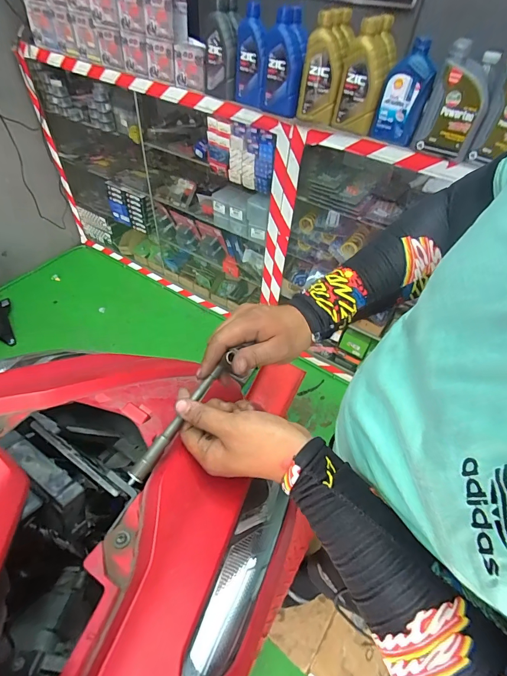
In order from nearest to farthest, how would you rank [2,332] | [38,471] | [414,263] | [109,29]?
1. [38,471]
2. [414,263]
3. [109,29]
4. [2,332]

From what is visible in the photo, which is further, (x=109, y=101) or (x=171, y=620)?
(x=109, y=101)

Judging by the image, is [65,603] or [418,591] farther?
[65,603]

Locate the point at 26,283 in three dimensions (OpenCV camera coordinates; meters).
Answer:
(-1.348, -0.322, 2.035)

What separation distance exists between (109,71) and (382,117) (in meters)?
1.134

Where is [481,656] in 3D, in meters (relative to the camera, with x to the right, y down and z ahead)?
(0.158, 0.221, 0.237)

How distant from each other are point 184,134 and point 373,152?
0.871 metres

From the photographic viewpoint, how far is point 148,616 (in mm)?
238

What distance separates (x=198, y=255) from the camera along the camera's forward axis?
183.8cm

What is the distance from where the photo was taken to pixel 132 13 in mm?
1207

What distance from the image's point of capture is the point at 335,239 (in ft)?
4.403

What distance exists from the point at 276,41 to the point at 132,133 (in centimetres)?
77.2

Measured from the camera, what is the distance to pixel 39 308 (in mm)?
1930

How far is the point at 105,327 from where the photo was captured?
1882mm

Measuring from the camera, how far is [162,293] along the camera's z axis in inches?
80.51

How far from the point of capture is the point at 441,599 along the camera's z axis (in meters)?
0.252

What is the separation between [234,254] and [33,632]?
153.7cm

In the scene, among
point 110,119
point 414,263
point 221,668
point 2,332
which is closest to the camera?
point 221,668

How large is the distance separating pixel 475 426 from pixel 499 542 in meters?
0.059

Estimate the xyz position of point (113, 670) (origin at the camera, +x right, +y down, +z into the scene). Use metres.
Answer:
(-0.086, 0.204, 0.210)

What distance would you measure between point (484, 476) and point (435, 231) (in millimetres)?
309

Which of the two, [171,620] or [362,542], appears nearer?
[171,620]

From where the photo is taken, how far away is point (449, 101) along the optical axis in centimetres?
84.7
